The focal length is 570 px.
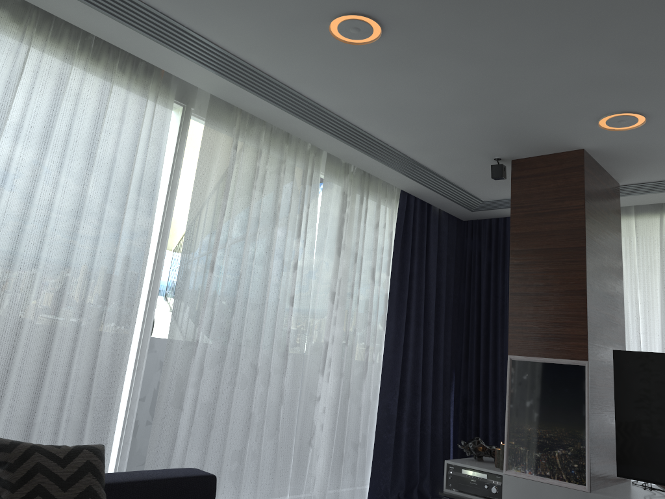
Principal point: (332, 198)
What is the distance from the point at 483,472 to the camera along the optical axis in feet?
11.9

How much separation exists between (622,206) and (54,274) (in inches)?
174

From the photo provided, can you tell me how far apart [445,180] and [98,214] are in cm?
270

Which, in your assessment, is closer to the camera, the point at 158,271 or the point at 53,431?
the point at 53,431

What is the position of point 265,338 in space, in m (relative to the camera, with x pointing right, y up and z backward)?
(-0.44, -0.92, -3.76)

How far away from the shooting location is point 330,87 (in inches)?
130

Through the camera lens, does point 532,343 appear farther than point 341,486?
No

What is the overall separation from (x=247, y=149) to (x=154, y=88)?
743 millimetres

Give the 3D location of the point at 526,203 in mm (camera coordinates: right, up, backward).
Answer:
(1323, -37, -3915)

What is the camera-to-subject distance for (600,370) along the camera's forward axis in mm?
3531

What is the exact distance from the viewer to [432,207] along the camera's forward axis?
539 centimetres

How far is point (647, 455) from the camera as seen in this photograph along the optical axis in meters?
3.19

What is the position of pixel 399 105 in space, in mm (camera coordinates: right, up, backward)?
(397, 553, -3425)

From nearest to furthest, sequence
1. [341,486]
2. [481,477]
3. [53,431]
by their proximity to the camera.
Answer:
1. [53,431]
2. [481,477]
3. [341,486]

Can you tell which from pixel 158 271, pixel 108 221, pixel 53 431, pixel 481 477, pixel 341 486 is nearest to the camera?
pixel 53 431

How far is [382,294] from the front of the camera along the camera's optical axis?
4.75m

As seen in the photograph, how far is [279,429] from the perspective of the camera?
3.69 m

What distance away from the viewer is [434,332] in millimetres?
5286

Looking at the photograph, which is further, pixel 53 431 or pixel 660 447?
pixel 660 447

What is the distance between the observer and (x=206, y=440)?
3283 mm

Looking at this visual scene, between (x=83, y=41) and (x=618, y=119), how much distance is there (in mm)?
3016

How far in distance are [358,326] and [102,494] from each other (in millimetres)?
2628

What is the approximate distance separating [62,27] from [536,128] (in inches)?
109
